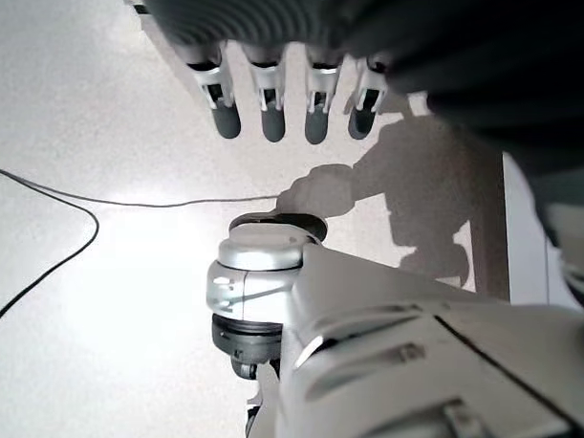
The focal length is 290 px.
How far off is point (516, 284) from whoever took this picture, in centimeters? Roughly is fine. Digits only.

56

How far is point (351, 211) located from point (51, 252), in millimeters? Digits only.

605

